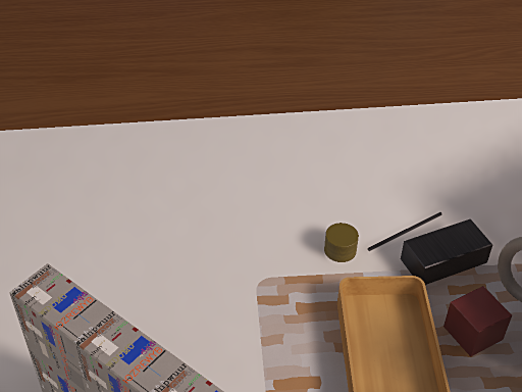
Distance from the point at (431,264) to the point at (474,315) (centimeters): 6.1
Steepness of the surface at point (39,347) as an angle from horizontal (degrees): 90
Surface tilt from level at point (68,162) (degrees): 0
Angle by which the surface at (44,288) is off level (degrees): 0
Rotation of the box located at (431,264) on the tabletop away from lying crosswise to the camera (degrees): 24
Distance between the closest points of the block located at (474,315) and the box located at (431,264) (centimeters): 3.8
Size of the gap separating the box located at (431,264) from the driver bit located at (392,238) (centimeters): 2.0
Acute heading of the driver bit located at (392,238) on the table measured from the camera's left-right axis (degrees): 32
